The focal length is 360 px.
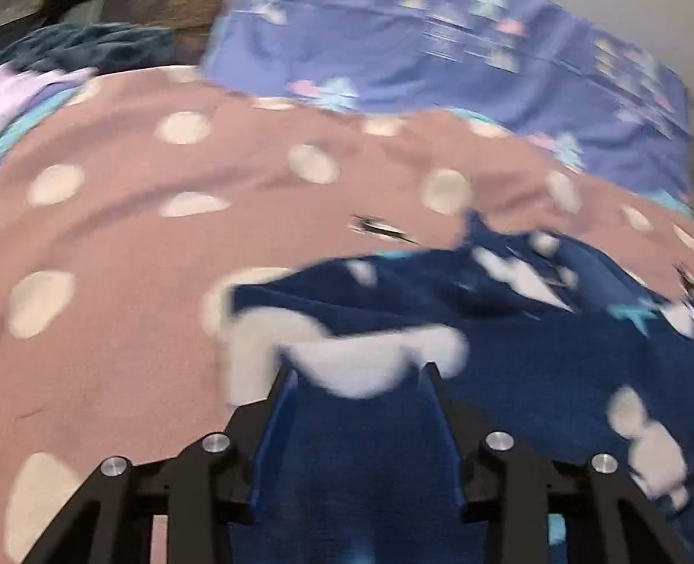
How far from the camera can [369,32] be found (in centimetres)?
71.5

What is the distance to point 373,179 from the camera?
503 millimetres

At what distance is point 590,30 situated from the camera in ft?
2.19

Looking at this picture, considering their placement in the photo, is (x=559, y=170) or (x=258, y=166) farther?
(x=559, y=170)

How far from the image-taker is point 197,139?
432mm

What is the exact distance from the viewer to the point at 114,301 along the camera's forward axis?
225mm

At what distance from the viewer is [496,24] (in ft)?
2.25

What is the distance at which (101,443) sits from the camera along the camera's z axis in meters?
0.15

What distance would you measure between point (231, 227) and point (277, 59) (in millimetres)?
593

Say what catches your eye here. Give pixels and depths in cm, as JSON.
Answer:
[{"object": "pink dotted blanket", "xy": [130, 253], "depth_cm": 27.2}, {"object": "purple patterned sheet", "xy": [453, 47], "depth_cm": 71.7}]

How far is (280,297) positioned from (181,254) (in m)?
0.13

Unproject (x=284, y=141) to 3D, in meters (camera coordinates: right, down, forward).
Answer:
(-0.090, -0.199, 0.486)

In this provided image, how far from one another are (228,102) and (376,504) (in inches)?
22.60

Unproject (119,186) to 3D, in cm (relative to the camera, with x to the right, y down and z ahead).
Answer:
(-25.2, -10.5, 33.5)

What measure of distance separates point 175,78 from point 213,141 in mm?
184

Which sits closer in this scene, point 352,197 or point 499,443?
point 499,443

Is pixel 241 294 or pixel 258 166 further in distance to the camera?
pixel 258 166

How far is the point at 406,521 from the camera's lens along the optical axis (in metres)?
0.11
